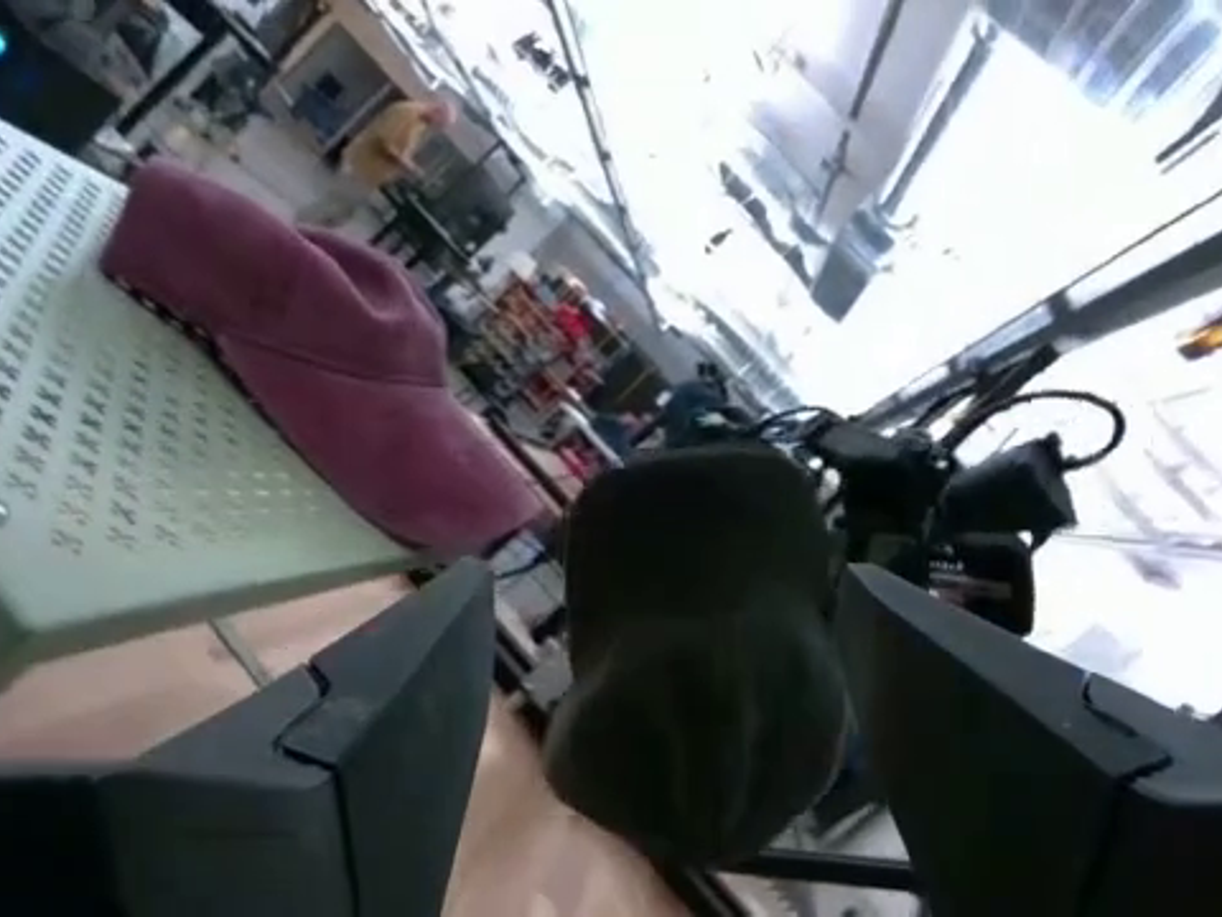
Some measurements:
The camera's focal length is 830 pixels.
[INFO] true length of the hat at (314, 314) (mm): 205
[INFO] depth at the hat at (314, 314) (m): 0.329
